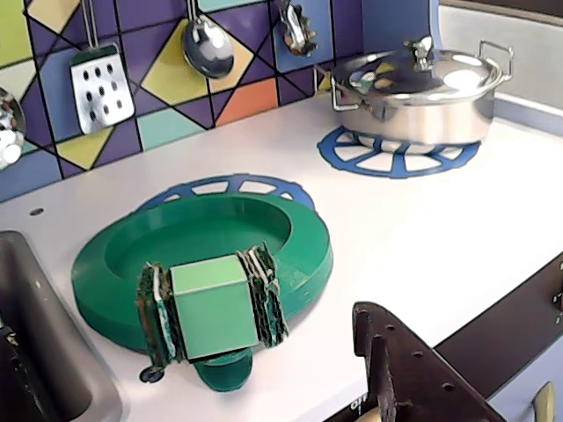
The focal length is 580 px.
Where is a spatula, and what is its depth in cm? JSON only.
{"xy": [100, 83], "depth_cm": 36.1}
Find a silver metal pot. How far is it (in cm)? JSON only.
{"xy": [413, 92], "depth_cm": 33.3}
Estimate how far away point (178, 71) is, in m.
0.406
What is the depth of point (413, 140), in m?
0.340
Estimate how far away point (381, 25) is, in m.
0.455
